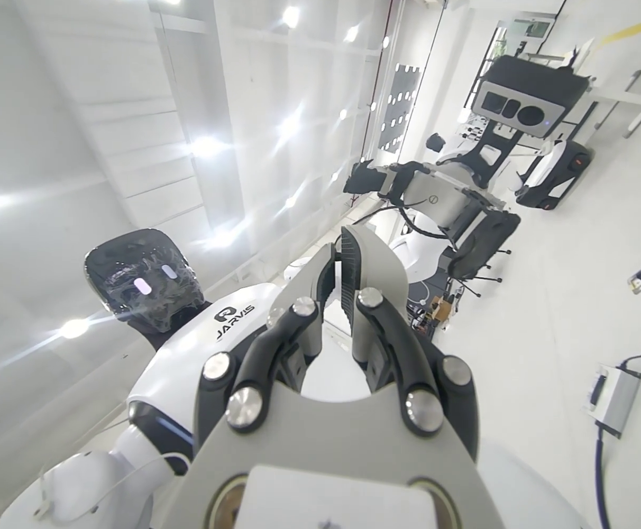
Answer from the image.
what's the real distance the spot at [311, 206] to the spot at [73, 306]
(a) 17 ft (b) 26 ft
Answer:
a
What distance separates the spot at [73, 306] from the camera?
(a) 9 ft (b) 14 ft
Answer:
b
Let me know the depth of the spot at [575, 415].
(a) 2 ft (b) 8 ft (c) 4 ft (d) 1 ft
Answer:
c
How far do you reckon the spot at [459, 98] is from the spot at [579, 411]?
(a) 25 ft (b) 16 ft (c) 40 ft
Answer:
a
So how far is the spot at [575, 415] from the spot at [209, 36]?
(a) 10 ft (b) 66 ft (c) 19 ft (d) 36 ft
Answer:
c
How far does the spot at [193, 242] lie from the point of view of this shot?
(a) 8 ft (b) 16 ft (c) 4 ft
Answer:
b
